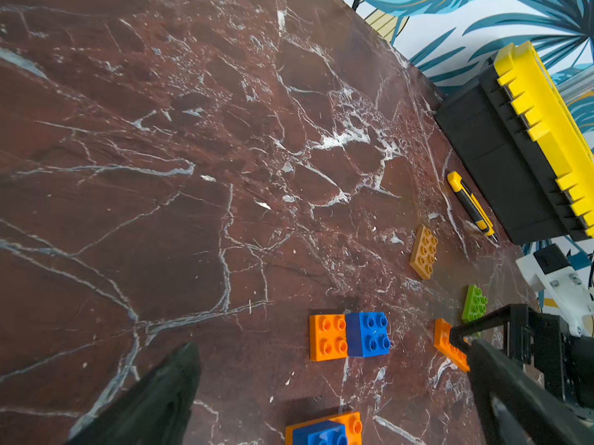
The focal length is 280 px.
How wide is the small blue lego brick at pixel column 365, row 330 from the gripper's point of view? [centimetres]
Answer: From the image, the width of the small blue lego brick at pixel column 365, row 330 is estimated at 3.6 centimeters.
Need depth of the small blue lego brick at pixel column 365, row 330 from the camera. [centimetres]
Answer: In camera coordinates, the small blue lego brick at pixel column 365, row 330 has a depth of 23.3 centimeters.
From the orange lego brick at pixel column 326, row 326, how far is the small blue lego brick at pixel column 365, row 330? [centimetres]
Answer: Measured in 3D, the distance from the orange lego brick at pixel column 326, row 326 to the small blue lego brick at pixel column 365, row 330 is 3.3 centimeters.
